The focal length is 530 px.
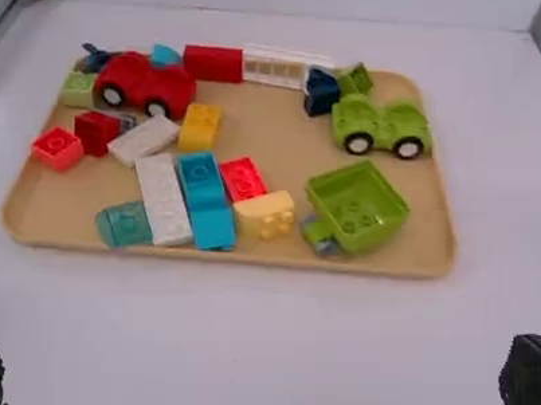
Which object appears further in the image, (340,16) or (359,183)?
(340,16)

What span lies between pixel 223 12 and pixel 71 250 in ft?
1.314

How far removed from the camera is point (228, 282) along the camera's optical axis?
1.370 ft

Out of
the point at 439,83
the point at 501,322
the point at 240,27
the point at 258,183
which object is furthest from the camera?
the point at 240,27

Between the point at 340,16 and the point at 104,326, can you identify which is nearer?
the point at 104,326

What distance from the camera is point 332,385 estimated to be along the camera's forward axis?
1.217ft

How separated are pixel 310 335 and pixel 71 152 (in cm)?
26.5

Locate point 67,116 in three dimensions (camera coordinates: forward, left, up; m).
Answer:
(0.524, 0.206, 0.088)

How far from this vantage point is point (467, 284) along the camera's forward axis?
0.433m

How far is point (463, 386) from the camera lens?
14.86 inches

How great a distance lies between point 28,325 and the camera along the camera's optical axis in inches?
15.01

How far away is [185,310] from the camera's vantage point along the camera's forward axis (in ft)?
1.309

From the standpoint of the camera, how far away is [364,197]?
0.450m

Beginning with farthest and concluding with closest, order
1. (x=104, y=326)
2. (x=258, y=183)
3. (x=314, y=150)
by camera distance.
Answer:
(x=314, y=150)
(x=258, y=183)
(x=104, y=326)

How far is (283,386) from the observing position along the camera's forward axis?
36.7 centimetres

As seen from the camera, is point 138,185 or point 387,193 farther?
point 138,185

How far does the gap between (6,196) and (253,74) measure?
283mm

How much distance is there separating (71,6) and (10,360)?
487 millimetres

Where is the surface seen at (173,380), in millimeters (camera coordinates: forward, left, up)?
(364, 66, -121)

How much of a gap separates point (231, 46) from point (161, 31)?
0.092 meters

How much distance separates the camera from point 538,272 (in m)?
0.446

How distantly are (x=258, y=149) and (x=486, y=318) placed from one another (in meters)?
0.248

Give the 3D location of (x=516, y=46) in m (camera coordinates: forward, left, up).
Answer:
(0.676, -0.316, 0.202)
